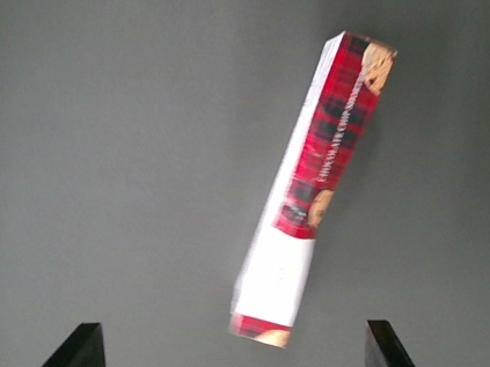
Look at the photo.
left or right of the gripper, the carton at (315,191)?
Right
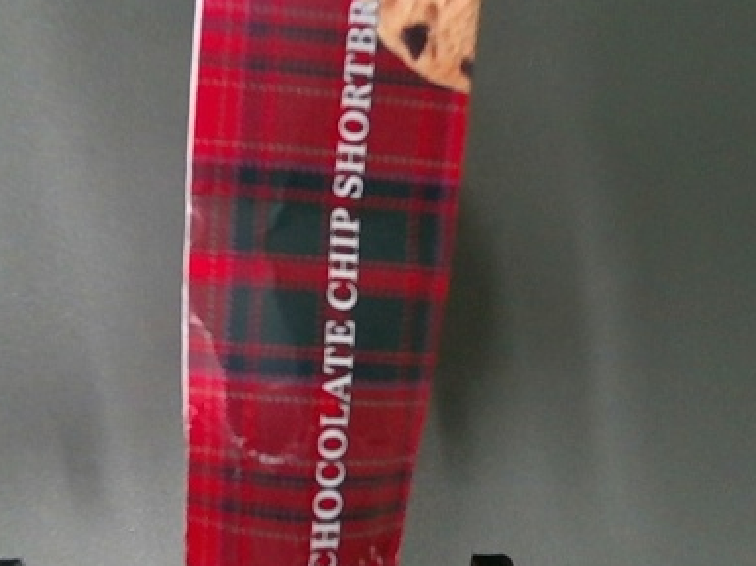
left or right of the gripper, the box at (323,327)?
Right
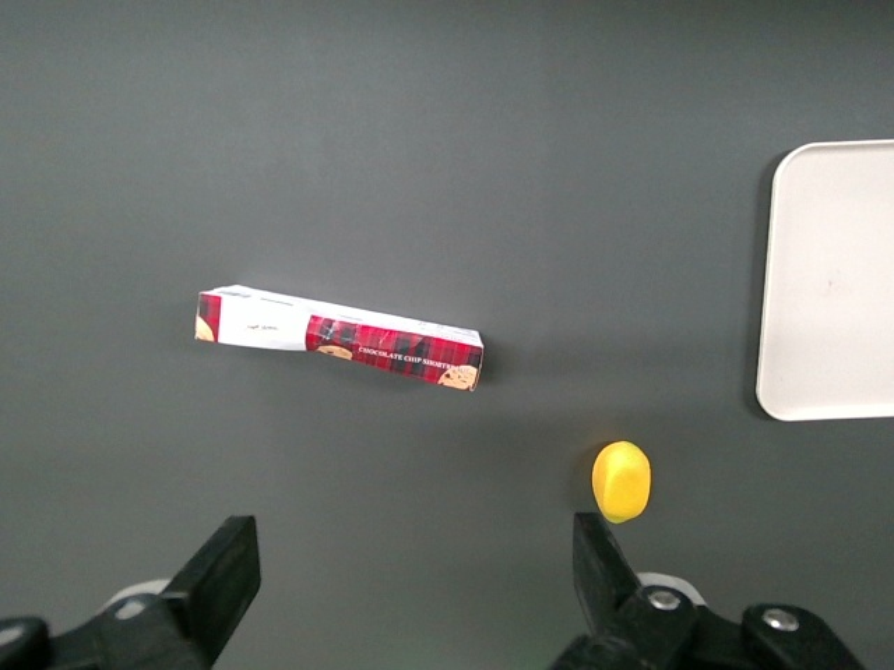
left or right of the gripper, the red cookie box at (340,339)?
Left
